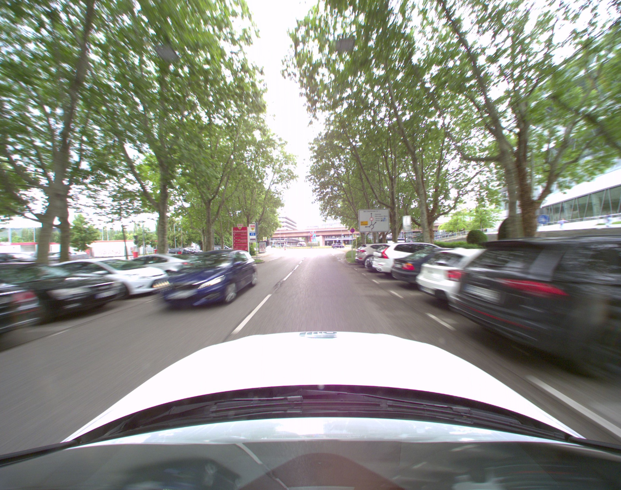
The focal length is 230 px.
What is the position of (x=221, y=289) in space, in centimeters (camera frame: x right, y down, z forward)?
(-257, 125, 637)

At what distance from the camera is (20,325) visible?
4.01m

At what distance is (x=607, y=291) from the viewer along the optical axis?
2.69 meters

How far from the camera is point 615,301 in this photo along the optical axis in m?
2.59

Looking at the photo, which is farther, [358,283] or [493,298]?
[358,283]

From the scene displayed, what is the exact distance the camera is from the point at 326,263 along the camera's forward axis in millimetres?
19645

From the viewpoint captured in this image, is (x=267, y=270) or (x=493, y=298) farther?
(x=267, y=270)

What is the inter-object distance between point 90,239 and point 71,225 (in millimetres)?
3240

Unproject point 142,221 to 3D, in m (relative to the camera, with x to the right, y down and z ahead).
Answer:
(-19.12, -2.46, 25.74)

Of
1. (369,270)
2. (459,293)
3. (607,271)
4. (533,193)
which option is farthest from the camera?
(533,193)

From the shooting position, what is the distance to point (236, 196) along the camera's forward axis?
3416 cm

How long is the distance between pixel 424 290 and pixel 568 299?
127 inches

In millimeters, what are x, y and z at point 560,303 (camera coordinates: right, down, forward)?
(2801, 669, 2647)

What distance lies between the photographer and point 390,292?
731 centimetres

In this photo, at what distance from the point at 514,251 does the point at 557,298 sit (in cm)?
77

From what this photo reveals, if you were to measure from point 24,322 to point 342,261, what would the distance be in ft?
61.7

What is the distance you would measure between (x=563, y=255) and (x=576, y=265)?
168mm

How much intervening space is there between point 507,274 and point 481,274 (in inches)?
16.5

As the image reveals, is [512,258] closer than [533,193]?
Yes

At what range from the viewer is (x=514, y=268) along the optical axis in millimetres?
3000

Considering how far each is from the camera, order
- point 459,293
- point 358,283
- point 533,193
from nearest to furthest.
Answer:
point 459,293 < point 358,283 < point 533,193

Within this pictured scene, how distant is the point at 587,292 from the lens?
2645mm

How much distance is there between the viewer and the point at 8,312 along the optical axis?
12.5 feet
